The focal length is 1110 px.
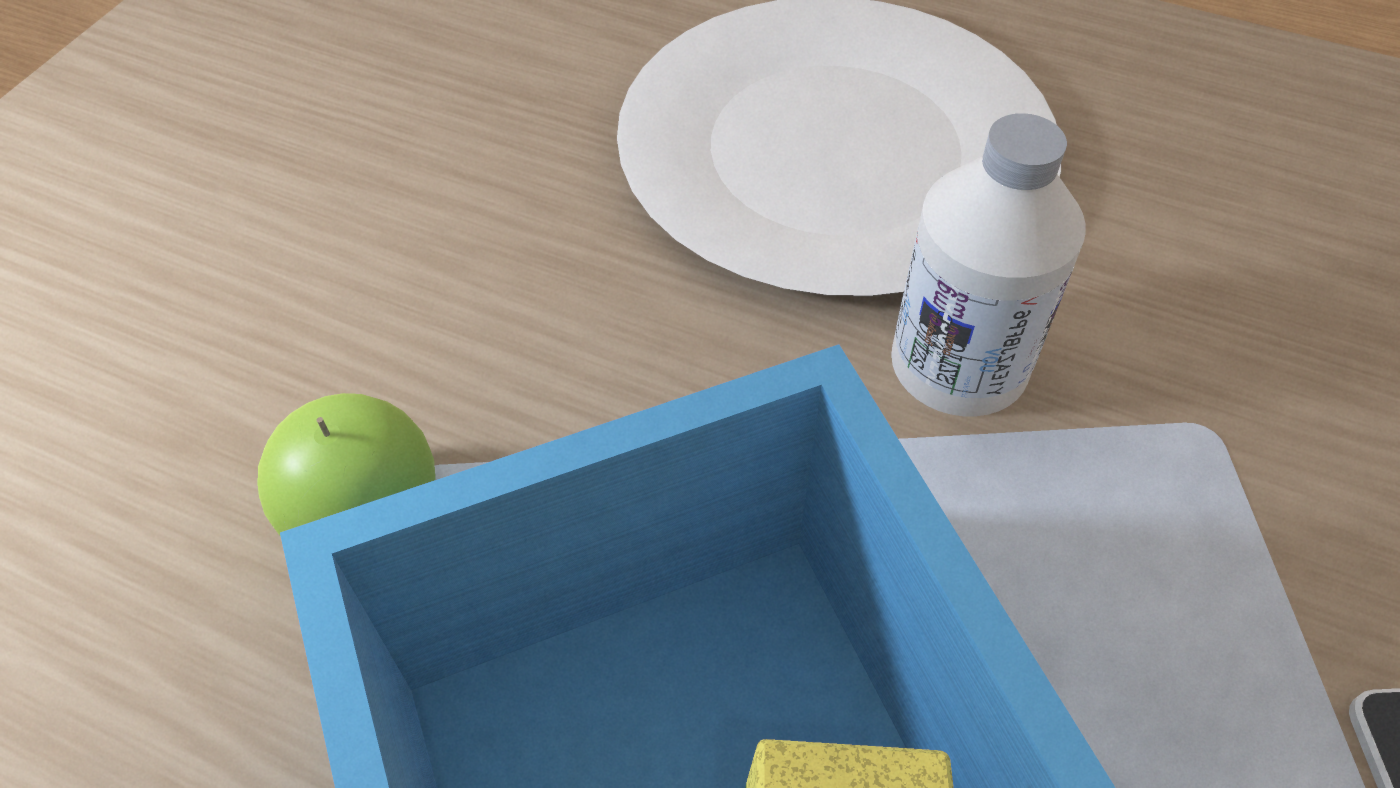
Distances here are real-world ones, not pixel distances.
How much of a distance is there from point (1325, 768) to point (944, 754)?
8.13 inches

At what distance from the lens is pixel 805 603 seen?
0.467 m

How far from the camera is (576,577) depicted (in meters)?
0.427

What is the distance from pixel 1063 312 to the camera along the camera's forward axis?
56.5 centimetres

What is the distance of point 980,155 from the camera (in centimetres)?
62.3

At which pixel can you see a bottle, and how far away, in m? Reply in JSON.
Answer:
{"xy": [988, 271], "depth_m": 0.449}

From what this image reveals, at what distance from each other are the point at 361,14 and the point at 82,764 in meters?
0.481

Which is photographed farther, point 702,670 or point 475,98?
point 475,98

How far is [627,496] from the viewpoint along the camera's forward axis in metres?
0.396

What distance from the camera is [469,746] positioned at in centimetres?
43.2

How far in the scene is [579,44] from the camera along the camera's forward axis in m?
0.695

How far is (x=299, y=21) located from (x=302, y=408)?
0.363m

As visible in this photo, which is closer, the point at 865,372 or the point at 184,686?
the point at 184,686

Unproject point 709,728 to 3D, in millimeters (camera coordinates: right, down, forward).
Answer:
(4, 132, 436)

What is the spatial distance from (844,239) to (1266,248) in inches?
8.86

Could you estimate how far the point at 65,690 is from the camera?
0.450m

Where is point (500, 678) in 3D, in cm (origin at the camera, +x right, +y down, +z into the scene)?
(-8.1, 11.5, 44.9)

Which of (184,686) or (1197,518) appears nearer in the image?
(184,686)
